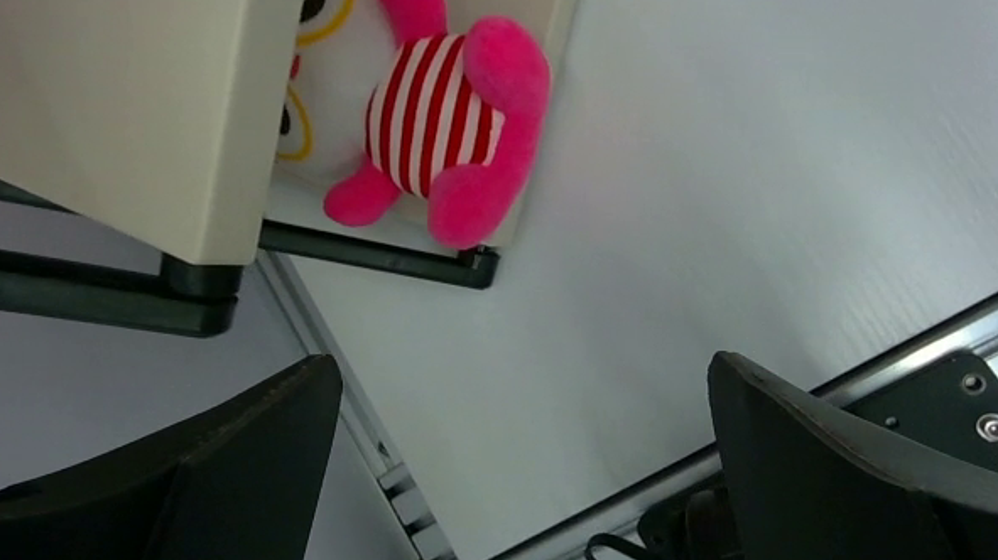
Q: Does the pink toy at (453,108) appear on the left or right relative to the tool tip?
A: The pink toy at (453,108)? left.
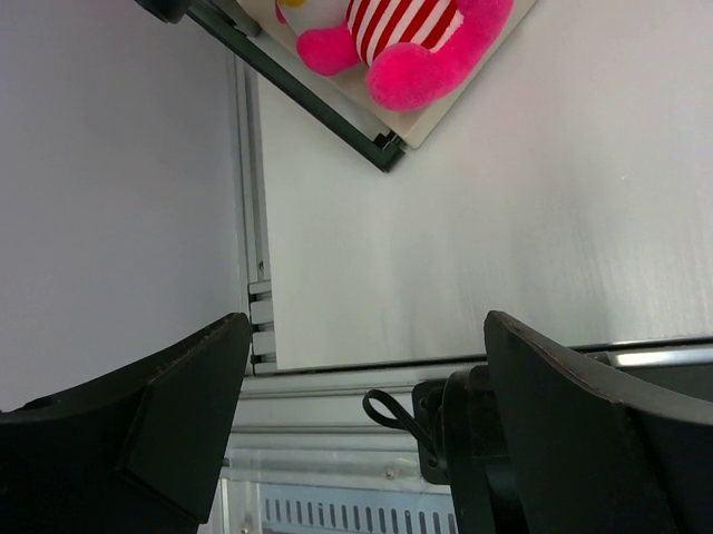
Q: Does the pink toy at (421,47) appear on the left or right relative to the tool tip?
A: The pink toy at (421,47)? right.
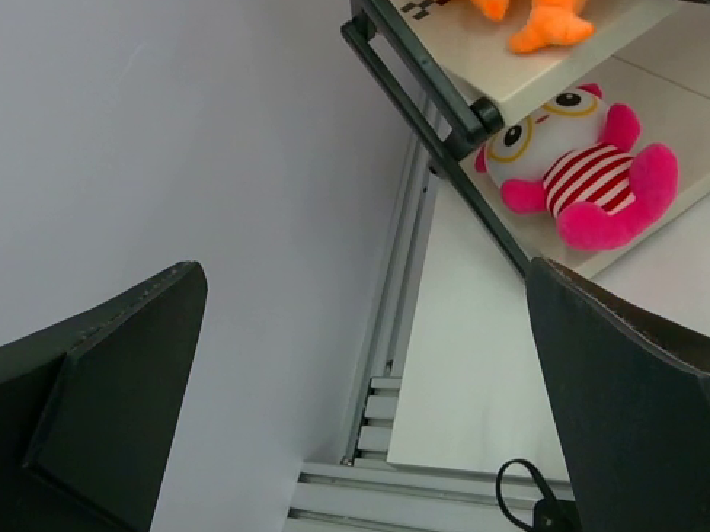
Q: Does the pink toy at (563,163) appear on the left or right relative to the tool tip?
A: The pink toy at (563,163)? right.
